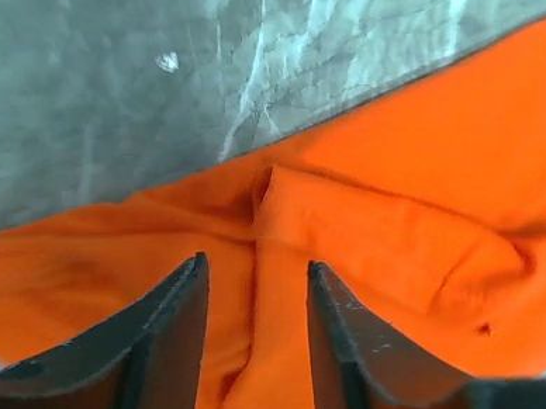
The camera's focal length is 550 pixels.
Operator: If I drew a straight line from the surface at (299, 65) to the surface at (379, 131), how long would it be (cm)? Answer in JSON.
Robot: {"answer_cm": 4.4}
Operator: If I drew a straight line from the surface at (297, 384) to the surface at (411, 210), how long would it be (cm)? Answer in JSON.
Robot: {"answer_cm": 8.9}
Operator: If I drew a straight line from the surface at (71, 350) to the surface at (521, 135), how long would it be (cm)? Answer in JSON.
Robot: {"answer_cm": 23.6}
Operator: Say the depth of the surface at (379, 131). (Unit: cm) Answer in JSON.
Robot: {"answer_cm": 22.2}
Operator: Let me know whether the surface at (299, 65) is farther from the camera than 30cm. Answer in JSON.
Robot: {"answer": false}
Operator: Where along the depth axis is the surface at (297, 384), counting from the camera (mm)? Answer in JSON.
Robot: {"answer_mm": 232}
